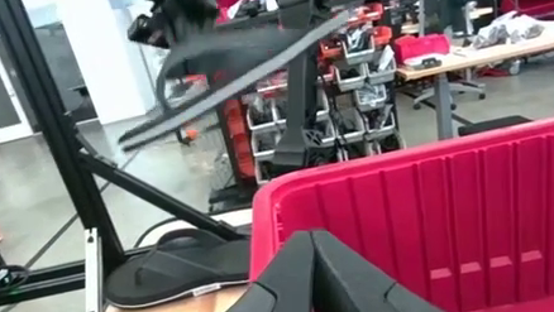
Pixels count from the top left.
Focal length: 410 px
Compare the depth of the surface at column 349, row 53 and the surface at column 53, row 44. Which is farther? the surface at column 53, row 44
Compare the depth of the surface at column 490, row 268 and the surface at column 289, row 168. Which is farther? the surface at column 289, row 168
Compare the depth of the surface at column 553, row 67 and the surface at column 63, row 111. Which is farther? the surface at column 553, row 67
What depth would a depth sensor at the camera report for the surface at column 467, row 293? In cm, please. 44.3 centimeters
Give an estimate of the distance between the surface at column 289, row 168 and the surface at column 490, row 268. In cm, please. 31.3 centimeters
